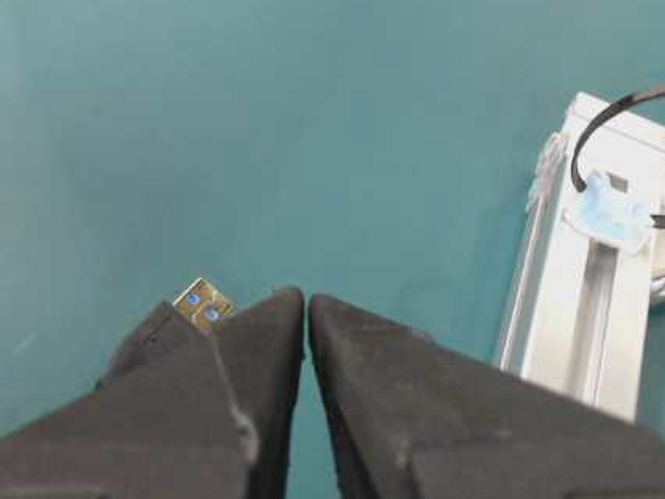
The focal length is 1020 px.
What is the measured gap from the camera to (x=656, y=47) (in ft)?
1.303

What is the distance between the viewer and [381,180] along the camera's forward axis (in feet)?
1.024

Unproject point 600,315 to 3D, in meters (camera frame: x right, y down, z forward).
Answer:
(0.069, 0.017, 0.266)

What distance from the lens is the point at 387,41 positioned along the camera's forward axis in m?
0.356

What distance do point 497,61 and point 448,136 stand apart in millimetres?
49

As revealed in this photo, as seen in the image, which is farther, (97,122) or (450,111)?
(450,111)

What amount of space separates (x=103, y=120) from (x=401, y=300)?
102 mm

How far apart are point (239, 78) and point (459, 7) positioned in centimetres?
10.1

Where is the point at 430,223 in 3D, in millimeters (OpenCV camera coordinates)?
(29, -8, 306)

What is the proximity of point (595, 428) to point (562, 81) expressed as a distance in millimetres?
301

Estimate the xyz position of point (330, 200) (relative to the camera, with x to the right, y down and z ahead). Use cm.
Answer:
(-0.1, -1.5, 30.1)

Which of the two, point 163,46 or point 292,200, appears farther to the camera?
point 163,46

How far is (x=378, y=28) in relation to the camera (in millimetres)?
359

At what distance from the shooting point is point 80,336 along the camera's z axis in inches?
9.83

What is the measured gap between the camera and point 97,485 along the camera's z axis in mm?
71

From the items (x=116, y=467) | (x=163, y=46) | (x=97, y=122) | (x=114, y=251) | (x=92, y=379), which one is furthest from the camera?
(x=163, y=46)

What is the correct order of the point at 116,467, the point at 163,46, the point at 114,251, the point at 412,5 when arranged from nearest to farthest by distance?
the point at 116,467 < the point at 114,251 < the point at 163,46 < the point at 412,5

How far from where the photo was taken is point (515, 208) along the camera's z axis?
1.051 ft

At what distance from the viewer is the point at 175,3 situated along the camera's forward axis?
13.35 inches

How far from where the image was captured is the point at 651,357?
295 millimetres

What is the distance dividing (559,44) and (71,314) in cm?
21.8

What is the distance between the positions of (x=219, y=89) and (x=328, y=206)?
0.054m
